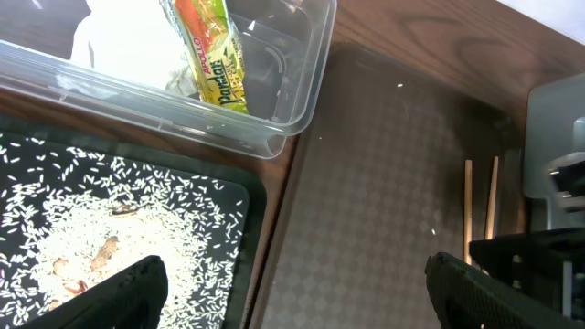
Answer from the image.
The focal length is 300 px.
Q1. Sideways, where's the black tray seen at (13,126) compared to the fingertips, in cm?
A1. 23.8 to the left

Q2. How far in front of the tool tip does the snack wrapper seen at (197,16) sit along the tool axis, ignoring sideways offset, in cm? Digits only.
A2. 21.5

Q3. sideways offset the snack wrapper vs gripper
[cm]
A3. 8.4 to the left

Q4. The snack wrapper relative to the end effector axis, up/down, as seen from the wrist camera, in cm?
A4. 7.5 up

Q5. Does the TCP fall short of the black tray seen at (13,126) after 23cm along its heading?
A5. no

